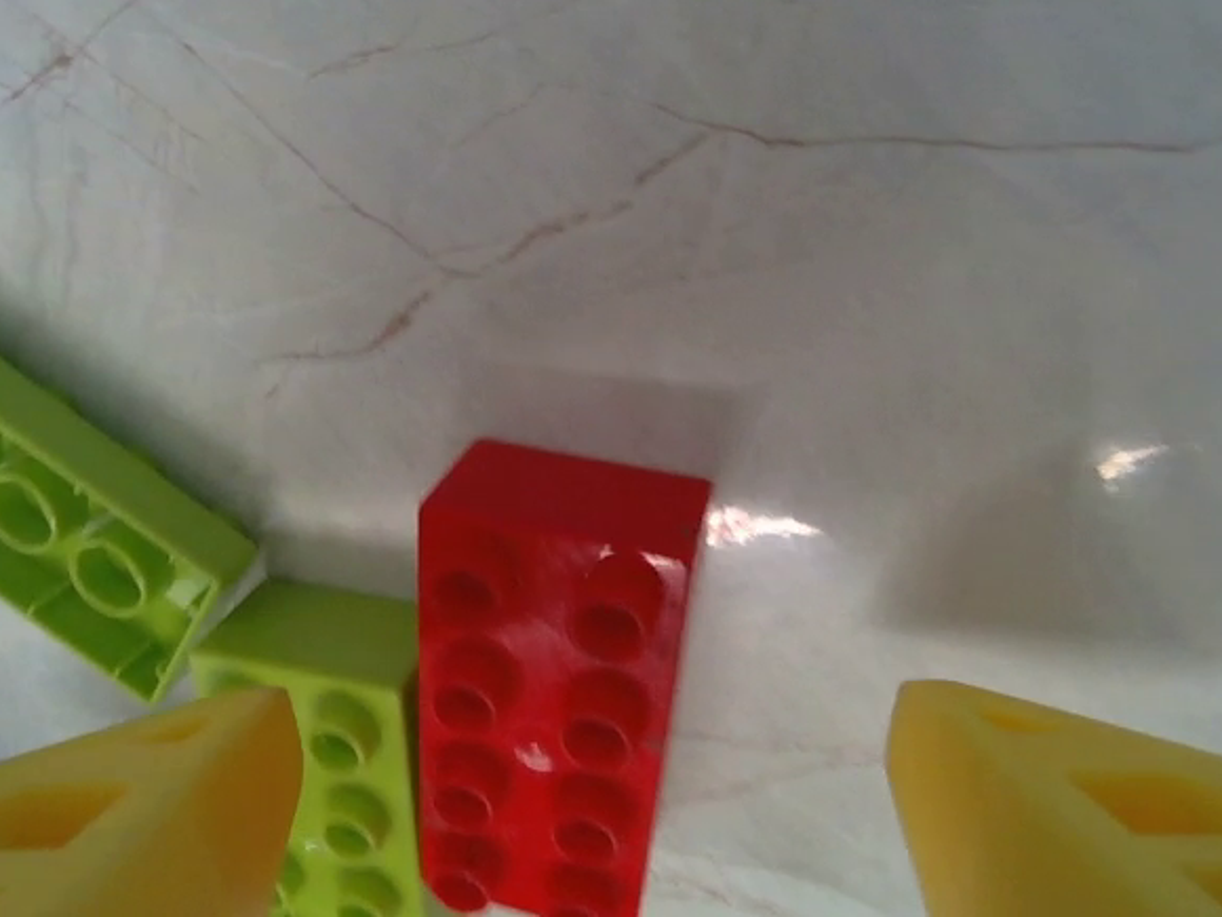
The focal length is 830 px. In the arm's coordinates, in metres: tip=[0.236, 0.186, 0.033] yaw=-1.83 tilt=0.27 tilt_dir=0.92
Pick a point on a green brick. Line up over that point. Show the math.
Green brick: pixel (346, 751)
Going straight down, the gripper lands at: (597, 708)
Error right in the image ~ -0.036 m
Error up in the image ~ -0.017 m
Image right, in the arm's axes = (cos(yaw), sin(yaw)) = (cos(-1.83), sin(-1.83)) = (-0.256, -0.967)
Image up, in the arm's axes = (-sin(yaw), cos(yaw)) = (0.967, -0.256)
Move = error right * image right + error up * image up = -0.036 * (-0.256, -0.967) + (-0.017) * (0.967, -0.256) = (-0.007, 0.039) m
Target = tip + move = (0.236, 0.186) + (-0.007, 0.039) = (0.229, 0.225) m
Distance to move = sqrt((-0.007)**2 + 0.039**2) = 0.040 m
Already lined up (within 0.02 m)? 0.040 >= 0.02, so no
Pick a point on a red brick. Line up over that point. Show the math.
Red brick: pixel (557, 673)
Going straight down, the gripper lands at: (597, 708)
Error right in the image ~ -0.005 m
Error up in the image ~ 0.003 m
Image right, in the arm's axes = (cos(yaw), sin(yaw)) = (cos(-1.83), sin(-1.83)) = (-0.256, -0.967)
Image up, in the arm's axes = (-sin(yaw), cos(yaw)) = (0.967, -0.256)
Move = error right * image right + error up * image up = -0.005 * (-0.256, -0.967) + 0.003 * (0.967, -0.256) = (0.004, 0.004) m
Target = tip + move = (0.236, 0.186) + (0.004, 0.004) = (0.240, 0.190) m
Distance to move = sqrt(0.004**2 + 0.004**2) = 0.006 m
Already lined up (within 0.02 m)? 0.006 < 0.02, so yes
